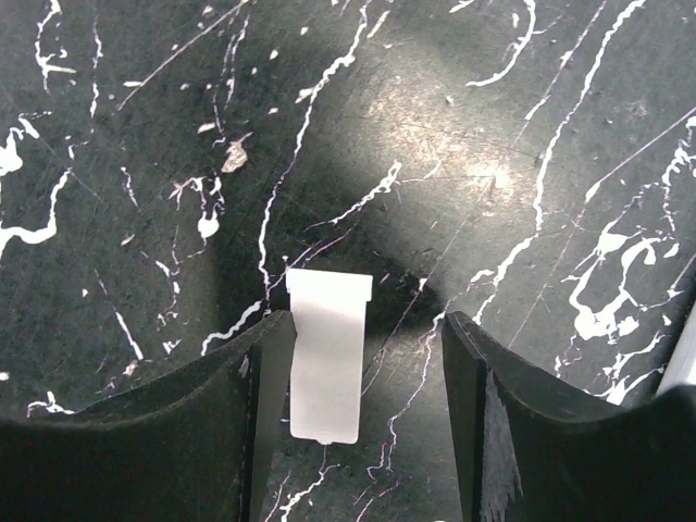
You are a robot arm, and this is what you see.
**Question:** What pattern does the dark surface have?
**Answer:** White marble-like veins and blotches

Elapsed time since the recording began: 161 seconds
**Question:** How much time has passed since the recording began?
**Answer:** 161 seconds

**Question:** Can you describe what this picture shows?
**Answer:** Two black gripper fingers reach in from the bottom over a dark, white-veined surface, with a flat white piece lying near the left finger.

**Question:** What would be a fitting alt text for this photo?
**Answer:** A small white rectangular piece lies on a dark marbled surface between two black gripper fingers.

